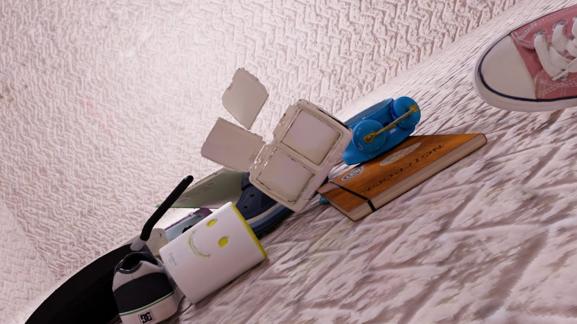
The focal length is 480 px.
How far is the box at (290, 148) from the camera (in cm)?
67.1
